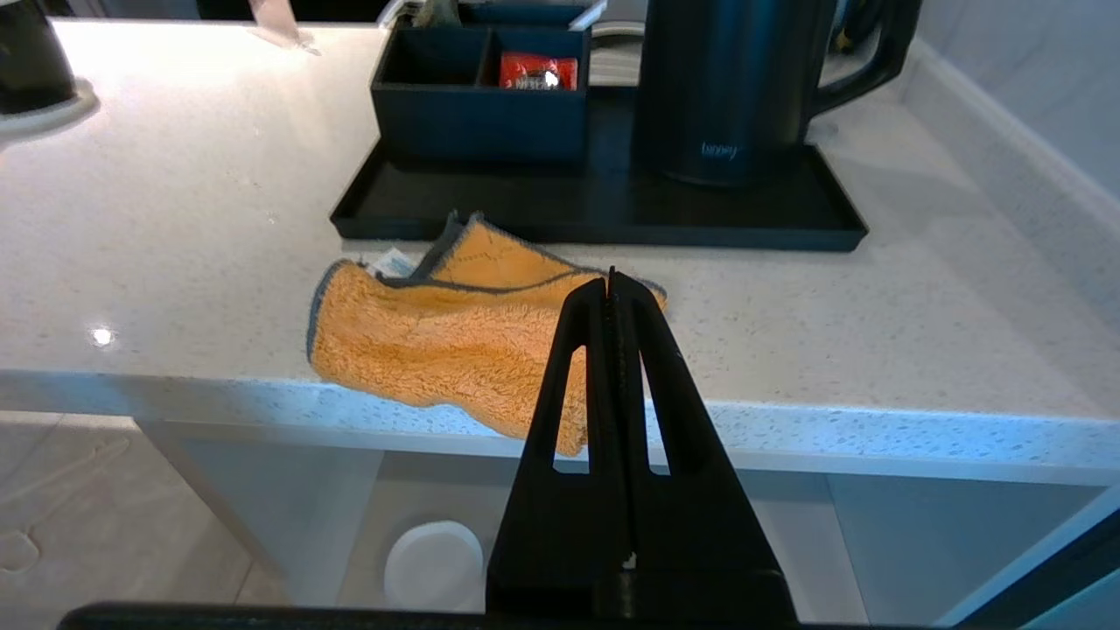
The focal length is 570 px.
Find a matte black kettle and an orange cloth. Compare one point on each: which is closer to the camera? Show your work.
Matte black kettle: at (725, 87), depth ~ 38.5 cm
Orange cloth: at (437, 340), depth ~ 27.7 cm
Depths: 27.7 < 38.5
Closer: orange cloth
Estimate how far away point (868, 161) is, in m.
0.470
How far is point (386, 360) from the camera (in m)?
0.276
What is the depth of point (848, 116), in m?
0.525
